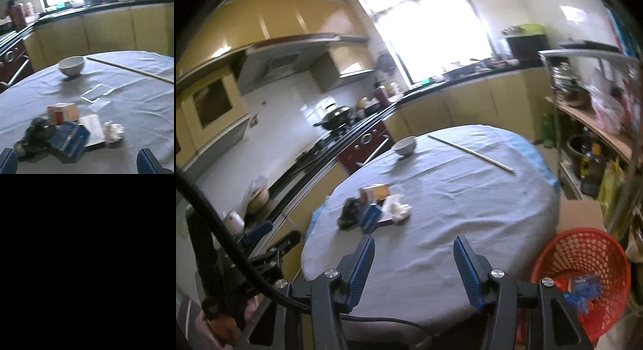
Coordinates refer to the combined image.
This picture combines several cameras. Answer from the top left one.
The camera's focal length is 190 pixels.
**Before I do anything, I need to know how wide the blue packet at column 71, row 140 is.**
~0.077 m

**Given the blue packet at column 71, row 140 and the long thin stick at column 145, row 74, return the one closer to the camera.**
the blue packet

